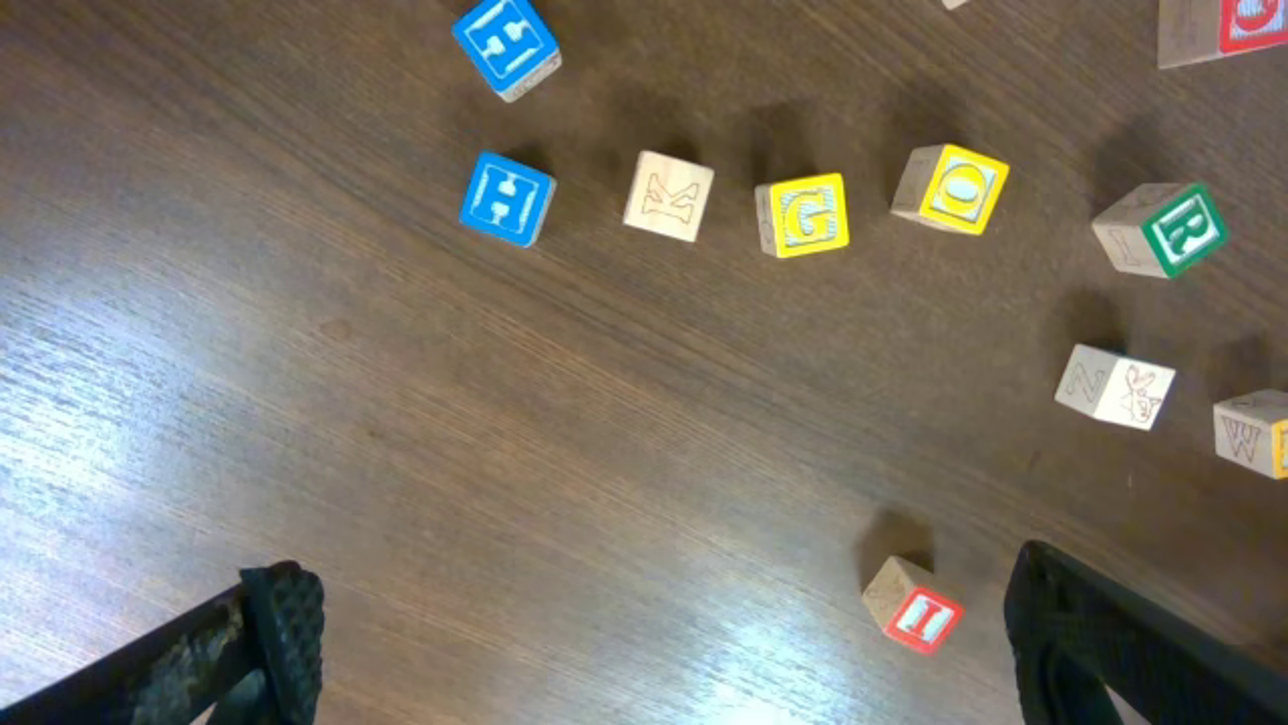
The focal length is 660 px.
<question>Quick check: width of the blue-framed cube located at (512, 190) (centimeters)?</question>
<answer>3.2 cm</answer>
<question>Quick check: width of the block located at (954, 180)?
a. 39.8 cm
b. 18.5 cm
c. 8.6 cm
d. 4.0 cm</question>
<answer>d.</answer>
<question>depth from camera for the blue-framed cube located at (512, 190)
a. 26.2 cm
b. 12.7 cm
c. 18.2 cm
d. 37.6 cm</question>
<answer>a.</answer>
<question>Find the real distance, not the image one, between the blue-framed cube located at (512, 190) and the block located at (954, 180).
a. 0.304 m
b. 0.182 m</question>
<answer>b.</answer>
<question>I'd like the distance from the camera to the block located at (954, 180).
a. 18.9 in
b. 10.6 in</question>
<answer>b.</answer>
